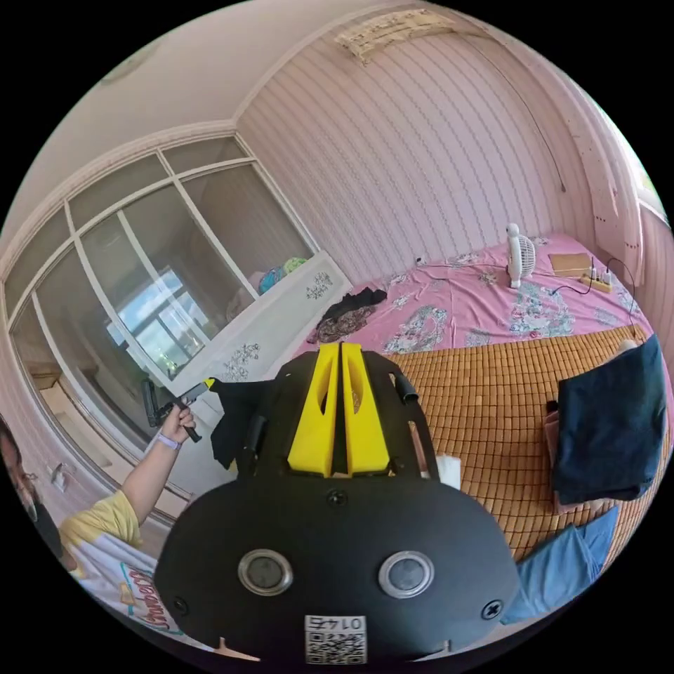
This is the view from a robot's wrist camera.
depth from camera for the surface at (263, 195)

I'd estimate 1.61 metres.

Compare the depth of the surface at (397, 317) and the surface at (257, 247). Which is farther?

The surface at (257, 247) lies farther out.

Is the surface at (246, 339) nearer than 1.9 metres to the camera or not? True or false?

true

